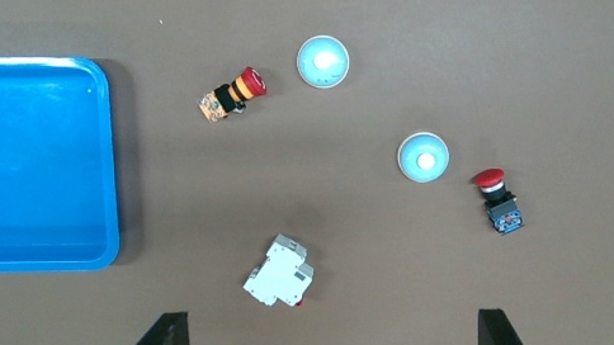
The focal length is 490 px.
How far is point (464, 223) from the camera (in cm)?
64.2
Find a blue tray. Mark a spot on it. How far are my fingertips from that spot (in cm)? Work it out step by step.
Where the fingertips would meet: pixel (333, 320), depth ≈ 16.4 cm
Blue tray: pixel (37, 202), depth ≈ 62.9 cm
Forward = object depth - fingertip depth = 62.9 - 16.4 = 46.5 cm
Right of the fingertips ≈ -41.4 cm
Down from the fingertips ≈ 1.9 cm
Total distance = √(forward² + right² + down²) = √(46.5² + (-41.4)² + 1.9²) = 62.3 cm
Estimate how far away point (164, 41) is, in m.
0.605
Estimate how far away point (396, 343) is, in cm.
66.2
